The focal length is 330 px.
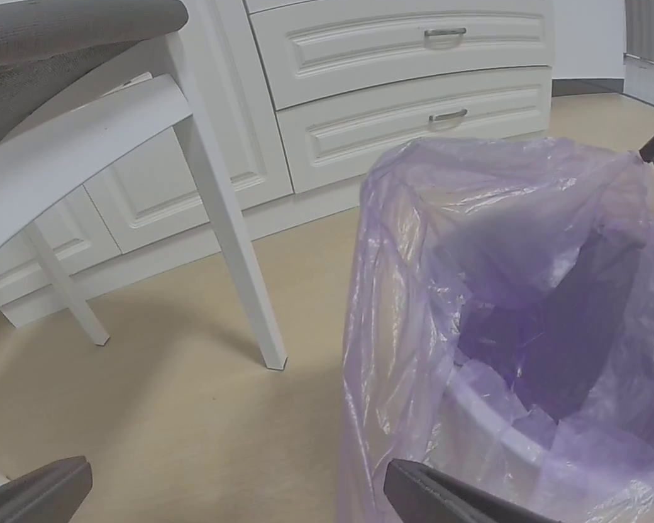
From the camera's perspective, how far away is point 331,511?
0.289 metres

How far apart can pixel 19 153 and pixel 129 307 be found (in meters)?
0.595

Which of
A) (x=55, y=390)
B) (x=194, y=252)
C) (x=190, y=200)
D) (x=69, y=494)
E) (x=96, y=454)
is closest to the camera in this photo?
(x=69, y=494)

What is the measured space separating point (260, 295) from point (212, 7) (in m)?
0.498

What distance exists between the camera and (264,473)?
1.066ft

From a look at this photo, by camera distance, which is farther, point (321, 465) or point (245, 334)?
point (245, 334)

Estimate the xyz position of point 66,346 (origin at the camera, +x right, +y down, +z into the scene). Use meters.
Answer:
(-0.536, 0.170, 0.518)

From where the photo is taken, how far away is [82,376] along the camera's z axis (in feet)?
1.487

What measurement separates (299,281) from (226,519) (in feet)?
1.356

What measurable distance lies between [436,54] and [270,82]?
0.367m

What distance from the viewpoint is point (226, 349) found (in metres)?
0.486

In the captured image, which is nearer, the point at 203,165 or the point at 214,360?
the point at 203,165

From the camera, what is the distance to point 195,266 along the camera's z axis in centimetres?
69.3

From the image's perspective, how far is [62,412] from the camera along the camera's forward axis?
0.390m

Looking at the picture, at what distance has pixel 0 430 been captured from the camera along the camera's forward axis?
13.63 inches

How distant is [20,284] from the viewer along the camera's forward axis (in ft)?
1.747

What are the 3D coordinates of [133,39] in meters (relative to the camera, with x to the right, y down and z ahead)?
(-0.106, -0.141, 0.157)

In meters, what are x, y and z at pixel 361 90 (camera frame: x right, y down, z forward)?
(0.082, -0.344, 0.647)

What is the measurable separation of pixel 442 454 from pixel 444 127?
0.770 meters

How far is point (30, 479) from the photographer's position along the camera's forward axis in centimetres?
4.6

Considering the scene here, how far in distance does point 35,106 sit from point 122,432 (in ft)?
1.435

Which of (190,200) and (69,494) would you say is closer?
(69,494)

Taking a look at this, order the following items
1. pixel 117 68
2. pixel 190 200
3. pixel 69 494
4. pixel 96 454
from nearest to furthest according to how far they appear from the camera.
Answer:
1. pixel 69 494
2. pixel 117 68
3. pixel 96 454
4. pixel 190 200
